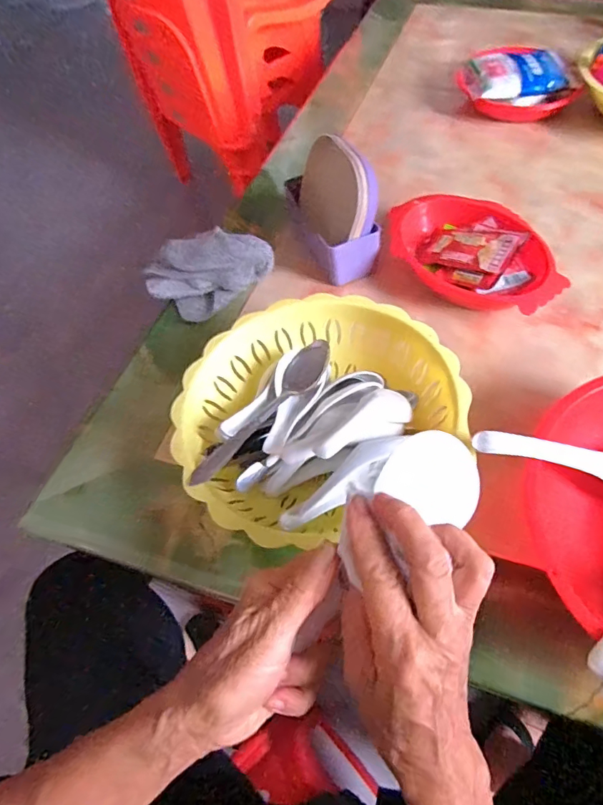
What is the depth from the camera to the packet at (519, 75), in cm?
74.6
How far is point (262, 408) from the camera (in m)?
0.41
